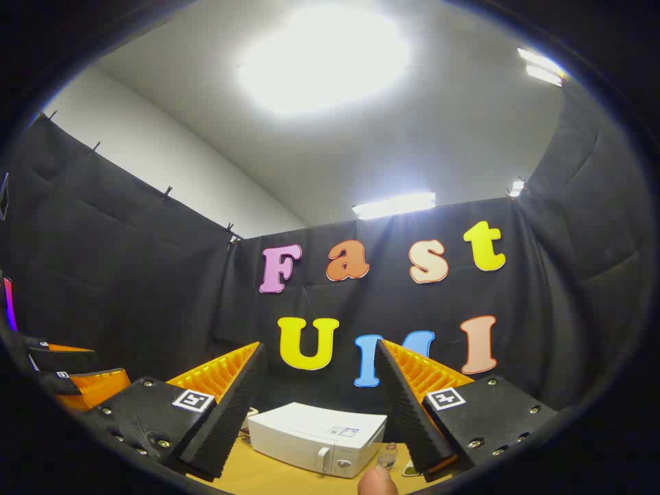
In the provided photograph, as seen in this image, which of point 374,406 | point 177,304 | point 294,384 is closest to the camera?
point 374,406

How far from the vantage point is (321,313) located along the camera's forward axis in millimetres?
988

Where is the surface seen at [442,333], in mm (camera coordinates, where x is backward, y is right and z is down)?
(-746, 456, 387)

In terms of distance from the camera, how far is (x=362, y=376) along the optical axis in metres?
0.77

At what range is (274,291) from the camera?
1129 millimetres

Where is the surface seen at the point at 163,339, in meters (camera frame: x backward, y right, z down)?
(-0.892, -0.939, 0.593)

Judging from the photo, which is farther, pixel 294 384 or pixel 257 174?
pixel 257 174

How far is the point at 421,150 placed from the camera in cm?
205.0

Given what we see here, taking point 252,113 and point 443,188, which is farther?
point 443,188

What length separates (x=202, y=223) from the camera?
126.3 centimetres

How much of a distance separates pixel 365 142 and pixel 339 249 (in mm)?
1593

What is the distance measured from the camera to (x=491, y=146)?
5.601ft

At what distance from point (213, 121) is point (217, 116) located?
95 mm

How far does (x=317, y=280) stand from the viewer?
1.08m

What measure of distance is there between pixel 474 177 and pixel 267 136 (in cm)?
249.7

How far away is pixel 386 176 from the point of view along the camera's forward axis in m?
2.53

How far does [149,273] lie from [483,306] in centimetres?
167.0

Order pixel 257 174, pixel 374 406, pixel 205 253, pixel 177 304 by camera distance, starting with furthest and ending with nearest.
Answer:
pixel 257 174
pixel 205 253
pixel 177 304
pixel 374 406

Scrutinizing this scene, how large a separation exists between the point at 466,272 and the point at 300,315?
0.81 m

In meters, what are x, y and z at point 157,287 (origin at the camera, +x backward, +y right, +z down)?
(-0.955, -0.968, 0.252)

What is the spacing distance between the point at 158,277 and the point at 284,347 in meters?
0.83

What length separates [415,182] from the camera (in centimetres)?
255.1

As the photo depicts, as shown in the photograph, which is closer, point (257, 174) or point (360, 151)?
point (360, 151)
